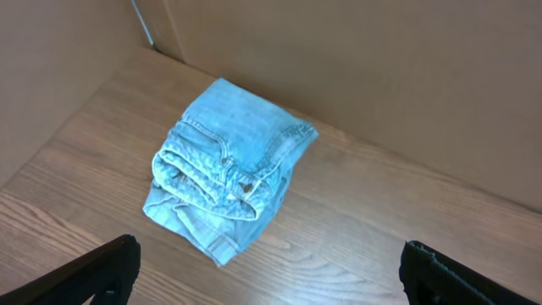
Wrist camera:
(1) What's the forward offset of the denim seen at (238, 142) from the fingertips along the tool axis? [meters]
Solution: ~0.363 meters
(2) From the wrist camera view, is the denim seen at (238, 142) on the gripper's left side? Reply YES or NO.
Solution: YES
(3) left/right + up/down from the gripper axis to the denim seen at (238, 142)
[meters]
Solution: 0.058 meters to the left, then 0.120 meters down
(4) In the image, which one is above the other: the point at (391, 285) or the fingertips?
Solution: the fingertips
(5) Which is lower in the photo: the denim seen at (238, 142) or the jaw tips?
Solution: the jaw tips
